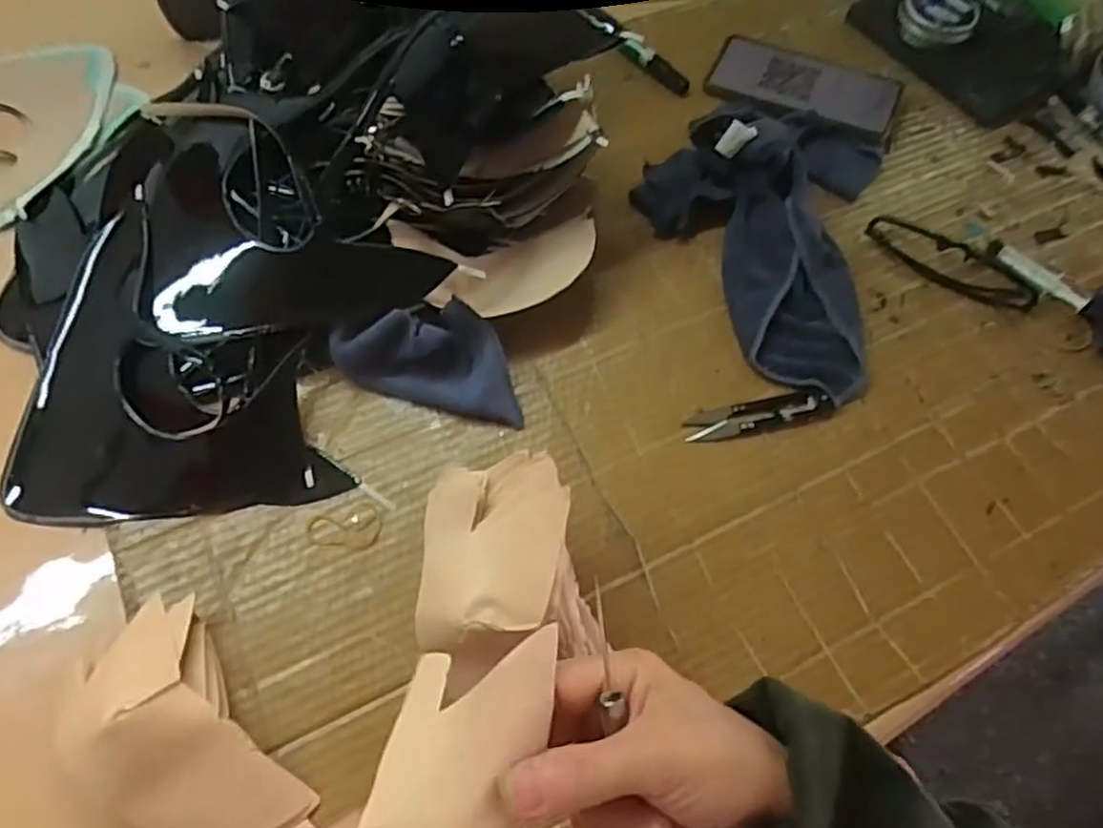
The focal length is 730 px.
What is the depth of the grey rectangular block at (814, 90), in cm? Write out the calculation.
Edges: (714, 62), (896, 114)
Actual span ≈ 16.8 cm
Span in pixels = √((896 - 714)² + (114 - 62)²) = 189 px
Distance from the camera = focal length × actual span / span in pixels = 730 × 16.8 / 189 = 64.9 cm
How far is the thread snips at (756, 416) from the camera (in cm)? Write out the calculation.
Edges: (686, 436), (831, 404)
Actual span ≈ 10.3 cm
Span in pixels = √((831 - 686)² + (436 - 404)²) = 148 px
Distance from the camera = focal length × actual span / span in pixels = 730 × 10.3 / 148 = 50.8 cm
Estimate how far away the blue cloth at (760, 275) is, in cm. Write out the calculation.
Edges: (790, 115), (792, 388)
Actual span ≈ 20.8 cm
Span in pixels = √((792 - 790)² + (388 - 115)²) = 273 px
Distance from the camera = focal length × actual span / span in pixels = 730 × 20.8 / 273 = 55.6 cm
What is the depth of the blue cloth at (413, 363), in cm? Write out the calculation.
Edges: (327, 336), (513, 385)
Actual span ≈ 13.0 cm
Span in pixels = √((513 - 327)² + (385 - 336)²) = 192 px
Distance from the camera = focal length × actual span / span in pixels = 730 × 13.0 / 192 = 49.4 cm
